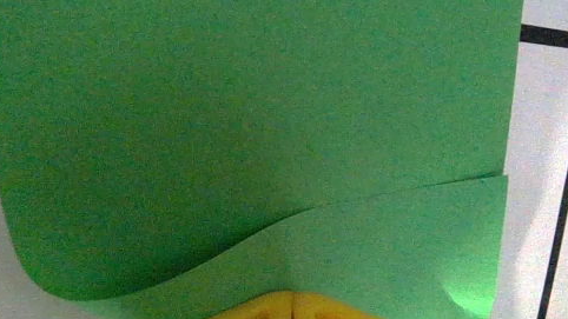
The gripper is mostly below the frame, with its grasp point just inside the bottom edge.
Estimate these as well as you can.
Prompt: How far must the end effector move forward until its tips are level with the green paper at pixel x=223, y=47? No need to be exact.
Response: 7 mm

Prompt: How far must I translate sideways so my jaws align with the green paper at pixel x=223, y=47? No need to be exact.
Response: 11 mm left

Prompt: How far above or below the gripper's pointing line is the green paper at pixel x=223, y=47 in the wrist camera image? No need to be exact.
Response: 52 mm up

